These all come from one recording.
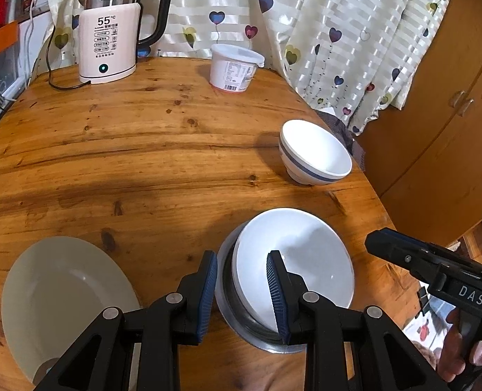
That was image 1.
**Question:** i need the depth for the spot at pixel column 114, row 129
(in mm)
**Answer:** 272

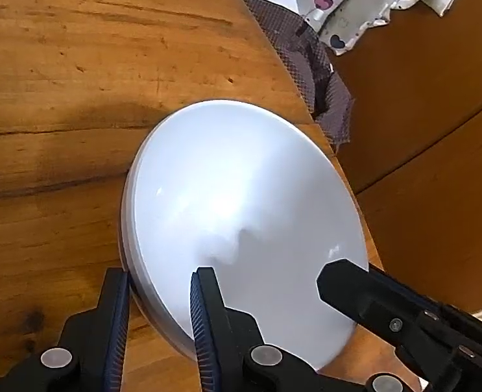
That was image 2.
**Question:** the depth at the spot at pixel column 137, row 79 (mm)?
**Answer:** 242

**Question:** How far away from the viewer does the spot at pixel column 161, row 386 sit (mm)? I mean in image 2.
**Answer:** 169

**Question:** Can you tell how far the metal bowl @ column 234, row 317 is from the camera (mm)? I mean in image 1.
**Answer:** 139

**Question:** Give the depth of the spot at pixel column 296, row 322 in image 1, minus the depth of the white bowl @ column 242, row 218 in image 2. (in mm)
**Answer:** -113

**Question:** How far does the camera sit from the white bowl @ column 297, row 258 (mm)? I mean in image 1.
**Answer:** 171

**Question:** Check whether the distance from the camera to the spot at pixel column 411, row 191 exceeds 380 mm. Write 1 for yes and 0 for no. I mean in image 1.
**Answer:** 1

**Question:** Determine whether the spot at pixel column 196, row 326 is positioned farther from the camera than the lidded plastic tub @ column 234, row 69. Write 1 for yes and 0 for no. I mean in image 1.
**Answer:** 0

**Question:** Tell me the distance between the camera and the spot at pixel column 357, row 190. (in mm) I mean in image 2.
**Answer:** 1022

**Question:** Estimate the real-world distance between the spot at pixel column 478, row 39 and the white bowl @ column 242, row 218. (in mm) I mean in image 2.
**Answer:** 828

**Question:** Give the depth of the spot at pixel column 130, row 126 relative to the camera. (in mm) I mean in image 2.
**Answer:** 223

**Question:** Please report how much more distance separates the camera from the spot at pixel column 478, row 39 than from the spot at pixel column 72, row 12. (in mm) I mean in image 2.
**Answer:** 478

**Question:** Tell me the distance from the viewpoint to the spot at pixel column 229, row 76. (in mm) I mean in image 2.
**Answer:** 301

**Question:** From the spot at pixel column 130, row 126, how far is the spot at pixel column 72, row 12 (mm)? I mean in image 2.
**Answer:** 99

